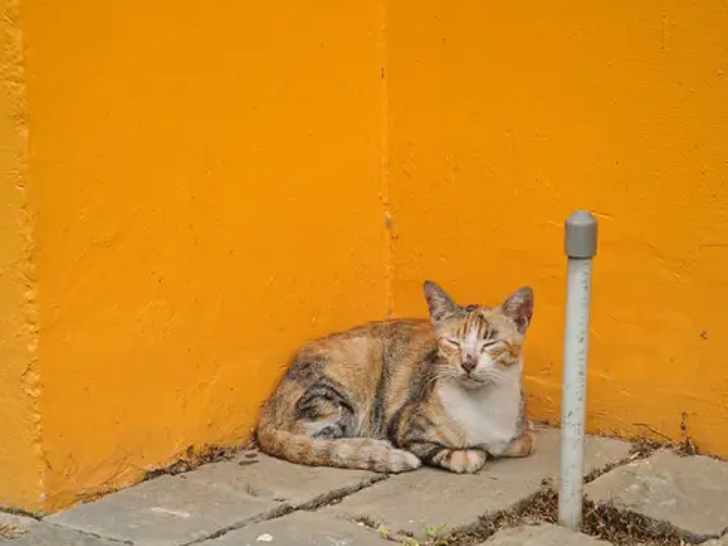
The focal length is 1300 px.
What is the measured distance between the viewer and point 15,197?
449 cm

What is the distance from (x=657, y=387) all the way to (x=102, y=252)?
2283mm

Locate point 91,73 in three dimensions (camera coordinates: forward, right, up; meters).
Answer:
(4.63, -0.97, 0.71)

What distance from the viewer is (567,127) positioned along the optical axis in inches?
210

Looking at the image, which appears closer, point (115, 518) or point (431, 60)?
point (115, 518)

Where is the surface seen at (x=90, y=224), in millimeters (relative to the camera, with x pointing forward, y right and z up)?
(4705, -994, 176)

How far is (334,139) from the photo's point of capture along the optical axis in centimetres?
563

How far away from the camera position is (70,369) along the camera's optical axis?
472 cm

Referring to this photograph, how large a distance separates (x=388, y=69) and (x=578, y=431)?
6.73 feet

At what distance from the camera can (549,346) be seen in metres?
5.58

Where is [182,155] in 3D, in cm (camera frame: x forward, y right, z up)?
(500, -70, 45)

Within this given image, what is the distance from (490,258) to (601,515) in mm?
1386

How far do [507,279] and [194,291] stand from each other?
1386 mm

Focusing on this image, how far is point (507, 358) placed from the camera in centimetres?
521

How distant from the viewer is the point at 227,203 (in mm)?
5207

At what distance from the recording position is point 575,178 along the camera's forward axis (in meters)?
5.34

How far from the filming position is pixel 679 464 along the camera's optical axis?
5.11 meters

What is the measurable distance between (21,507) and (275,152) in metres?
1.74

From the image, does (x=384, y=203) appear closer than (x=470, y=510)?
No

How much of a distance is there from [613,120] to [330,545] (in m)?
2.06

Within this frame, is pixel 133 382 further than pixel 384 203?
No
